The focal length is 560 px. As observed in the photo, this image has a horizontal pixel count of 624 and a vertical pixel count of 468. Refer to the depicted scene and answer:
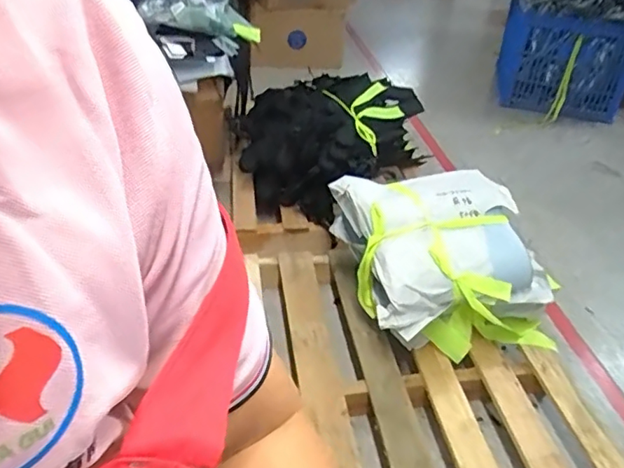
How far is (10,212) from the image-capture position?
155mm

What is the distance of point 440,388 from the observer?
1251 millimetres

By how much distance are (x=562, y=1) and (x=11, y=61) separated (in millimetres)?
2676

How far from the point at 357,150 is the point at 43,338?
1.678 metres

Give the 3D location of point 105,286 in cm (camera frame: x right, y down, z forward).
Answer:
(-6.1, 1.5, 16.9)

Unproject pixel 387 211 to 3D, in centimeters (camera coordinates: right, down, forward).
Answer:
(17.9, -5.2, 130.6)

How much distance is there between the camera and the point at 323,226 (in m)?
1.674

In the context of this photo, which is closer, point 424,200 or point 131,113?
point 131,113

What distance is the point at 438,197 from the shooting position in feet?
4.476

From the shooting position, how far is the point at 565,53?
8.070 ft

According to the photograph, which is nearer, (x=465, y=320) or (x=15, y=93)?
(x=15, y=93)

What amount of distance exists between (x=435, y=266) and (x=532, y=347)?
13.99 inches

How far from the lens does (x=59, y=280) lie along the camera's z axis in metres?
0.159

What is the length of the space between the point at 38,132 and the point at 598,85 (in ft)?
9.352

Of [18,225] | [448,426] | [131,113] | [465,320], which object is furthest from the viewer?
[465,320]

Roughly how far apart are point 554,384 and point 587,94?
5.892 feet

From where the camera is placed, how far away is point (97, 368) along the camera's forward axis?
0.168m

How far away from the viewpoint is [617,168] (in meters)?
2.497

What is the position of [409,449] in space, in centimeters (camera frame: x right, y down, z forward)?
(19.5, 43.1, 110.6)

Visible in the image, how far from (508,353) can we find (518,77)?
68.42 inches

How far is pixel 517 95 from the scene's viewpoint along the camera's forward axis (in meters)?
2.667

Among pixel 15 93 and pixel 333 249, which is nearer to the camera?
pixel 15 93

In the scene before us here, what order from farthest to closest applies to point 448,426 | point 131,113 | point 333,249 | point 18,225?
point 333,249, point 448,426, point 131,113, point 18,225
